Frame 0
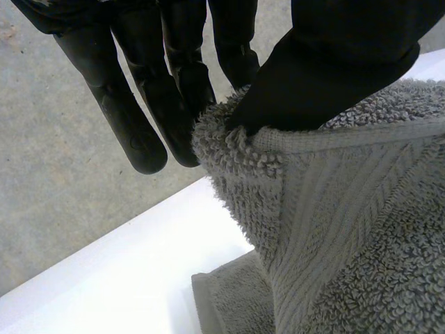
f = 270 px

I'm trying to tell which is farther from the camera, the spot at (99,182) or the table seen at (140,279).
the spot at (99,182)

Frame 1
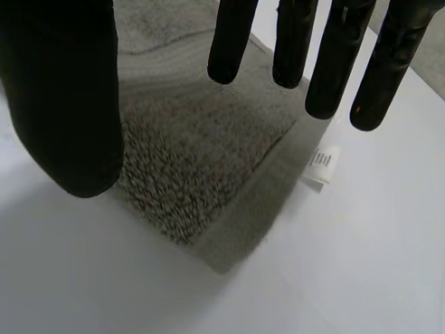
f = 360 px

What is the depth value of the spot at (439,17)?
53.1 cm

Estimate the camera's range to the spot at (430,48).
55.5 cm

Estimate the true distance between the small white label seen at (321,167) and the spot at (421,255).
9.8 cm

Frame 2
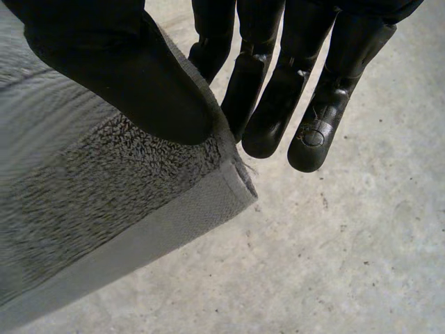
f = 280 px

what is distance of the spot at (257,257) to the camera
57.4 cm

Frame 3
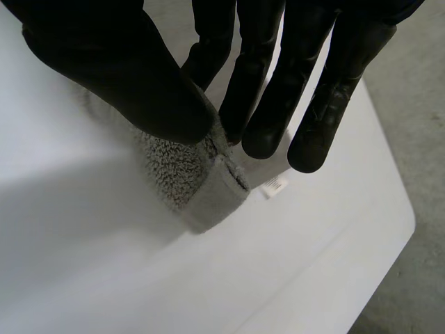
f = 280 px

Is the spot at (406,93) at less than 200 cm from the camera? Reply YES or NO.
YES

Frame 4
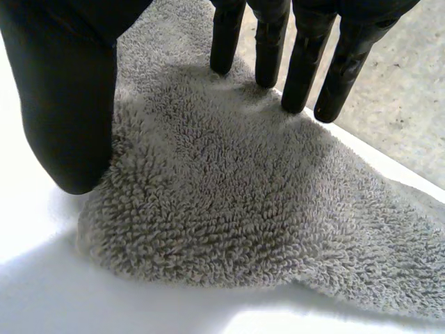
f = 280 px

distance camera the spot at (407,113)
57.5 cm

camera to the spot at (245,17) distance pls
71.7 cm

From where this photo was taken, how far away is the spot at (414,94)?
56.4 cm

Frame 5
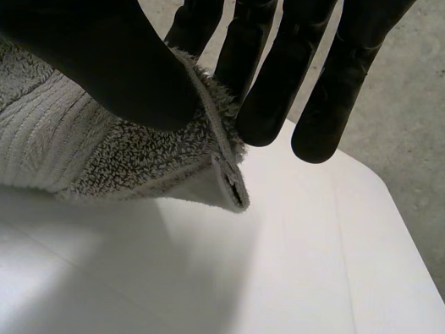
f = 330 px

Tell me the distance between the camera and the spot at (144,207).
23.6 cm

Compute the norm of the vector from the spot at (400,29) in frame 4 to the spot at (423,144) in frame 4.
24.3 cm

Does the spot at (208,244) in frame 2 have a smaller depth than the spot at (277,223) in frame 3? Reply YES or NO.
NO

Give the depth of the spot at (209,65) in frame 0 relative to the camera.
61.0 cm

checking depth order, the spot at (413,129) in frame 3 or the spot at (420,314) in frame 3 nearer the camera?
the spot at (413,129) in frame 3

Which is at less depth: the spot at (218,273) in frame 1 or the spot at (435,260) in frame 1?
the spot at (218,273) in frame 1

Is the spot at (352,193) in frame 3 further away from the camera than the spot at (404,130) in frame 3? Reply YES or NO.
NO

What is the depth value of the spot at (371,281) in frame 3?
48.3 cm

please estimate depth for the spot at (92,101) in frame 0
53.7 cm

